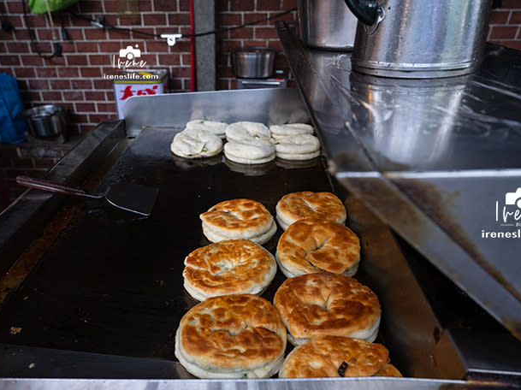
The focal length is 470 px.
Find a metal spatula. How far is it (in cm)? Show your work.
Location: (113, 194)
Endpoints: (15, 179), (154, 201)
Apparent size = sqrt((154 - 15)^2 + (201 - 179)^2) = 141 px
True size: about 33.5 cm
Distance = focal length * true size / apparent size = 470 * 33.5 / 141 = 111.7 cm
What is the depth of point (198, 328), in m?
0.786
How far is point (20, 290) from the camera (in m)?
0.903
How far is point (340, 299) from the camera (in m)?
0.823
